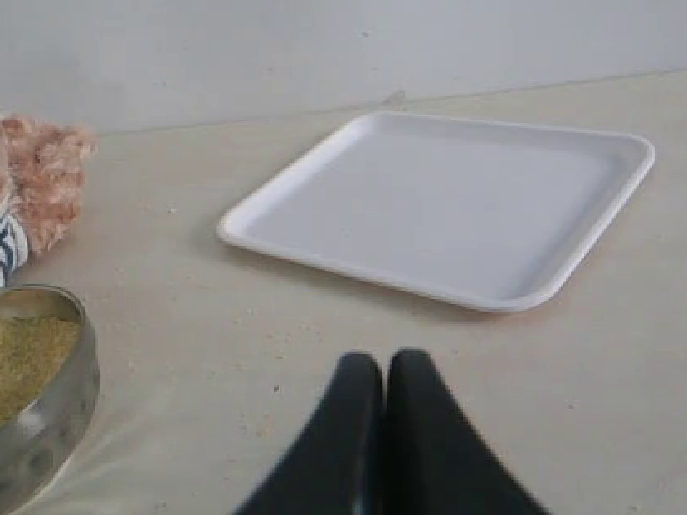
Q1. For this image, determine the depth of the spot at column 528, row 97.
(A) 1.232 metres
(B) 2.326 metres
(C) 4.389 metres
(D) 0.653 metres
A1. D

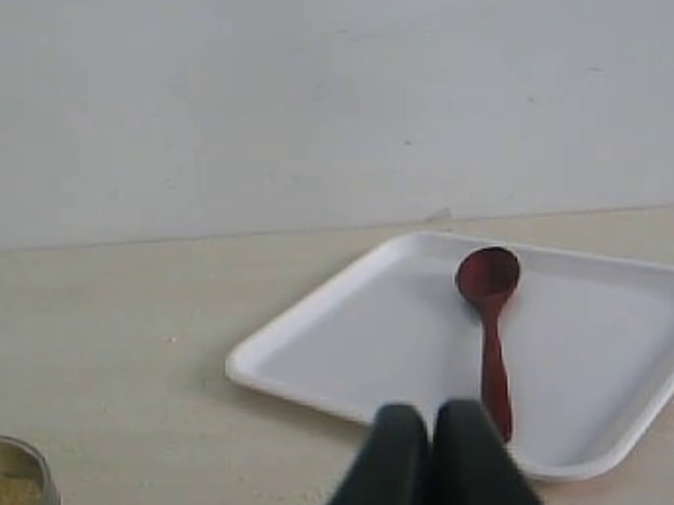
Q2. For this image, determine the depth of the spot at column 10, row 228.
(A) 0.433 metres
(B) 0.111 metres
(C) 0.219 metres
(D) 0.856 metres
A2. D

